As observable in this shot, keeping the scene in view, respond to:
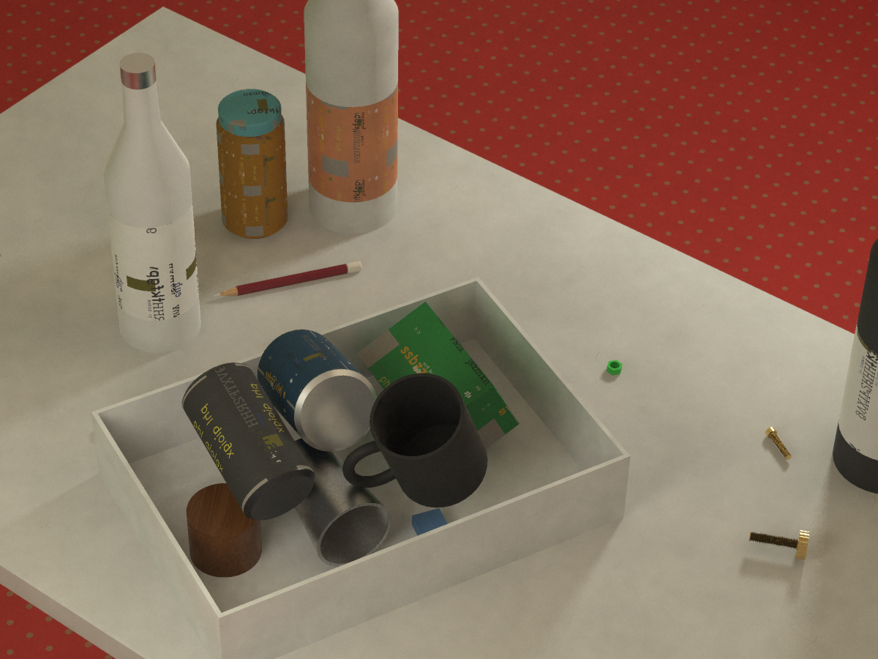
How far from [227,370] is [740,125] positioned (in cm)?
170.5

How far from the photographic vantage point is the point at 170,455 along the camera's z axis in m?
2.009

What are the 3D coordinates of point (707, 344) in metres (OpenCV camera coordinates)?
(0.251, 0.014, 2.132)

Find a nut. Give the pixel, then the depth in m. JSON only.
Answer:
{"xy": [614, 365], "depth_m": 2.105}

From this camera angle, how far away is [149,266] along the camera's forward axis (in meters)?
2.040

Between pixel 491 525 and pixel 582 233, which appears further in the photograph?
pixel 582 233

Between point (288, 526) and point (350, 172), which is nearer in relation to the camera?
point (288, 526)

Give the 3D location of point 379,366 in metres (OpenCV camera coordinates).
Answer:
(-0.053, 0.033, 2.007)

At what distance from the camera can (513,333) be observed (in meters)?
2.042

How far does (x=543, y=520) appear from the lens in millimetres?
1912

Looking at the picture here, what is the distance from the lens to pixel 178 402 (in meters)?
1.984

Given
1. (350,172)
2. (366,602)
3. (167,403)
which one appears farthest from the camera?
(350,172)

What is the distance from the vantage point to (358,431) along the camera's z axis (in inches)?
75.64

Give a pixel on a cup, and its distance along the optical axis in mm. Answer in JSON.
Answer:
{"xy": [339, 512], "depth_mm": 1870}

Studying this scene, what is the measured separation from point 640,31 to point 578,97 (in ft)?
0.681

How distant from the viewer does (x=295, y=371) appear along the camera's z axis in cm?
192.0

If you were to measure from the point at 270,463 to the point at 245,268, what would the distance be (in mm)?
396

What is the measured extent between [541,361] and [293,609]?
342 millimetres

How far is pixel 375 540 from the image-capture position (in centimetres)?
192.1
